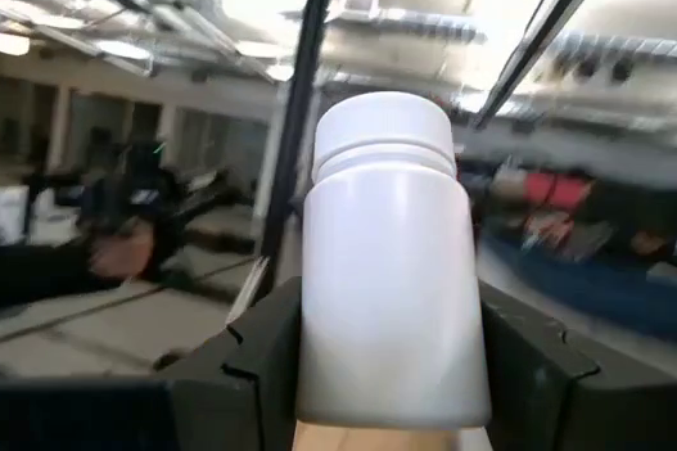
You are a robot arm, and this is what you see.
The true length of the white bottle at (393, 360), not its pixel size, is 0.073 m.
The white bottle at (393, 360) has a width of 0.038 m.
